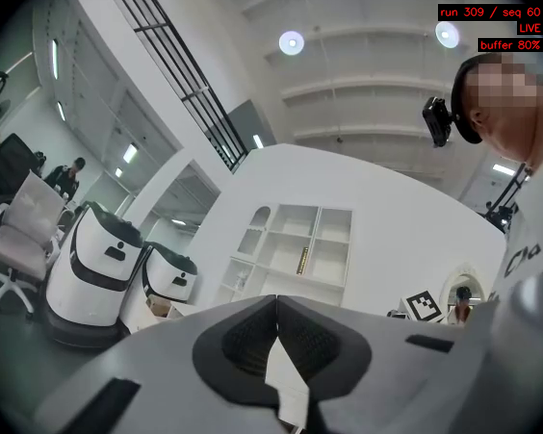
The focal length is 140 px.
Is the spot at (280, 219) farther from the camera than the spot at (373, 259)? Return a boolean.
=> true
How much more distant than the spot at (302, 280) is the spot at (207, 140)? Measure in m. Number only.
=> 1.16
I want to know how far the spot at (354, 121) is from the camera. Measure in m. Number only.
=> 3.97
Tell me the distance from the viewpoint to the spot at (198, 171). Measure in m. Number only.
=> 2.32
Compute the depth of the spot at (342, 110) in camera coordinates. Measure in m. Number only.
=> 3.87
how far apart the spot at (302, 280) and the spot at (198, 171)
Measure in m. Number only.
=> 2.33
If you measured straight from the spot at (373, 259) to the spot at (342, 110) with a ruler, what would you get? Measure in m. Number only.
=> 4.99
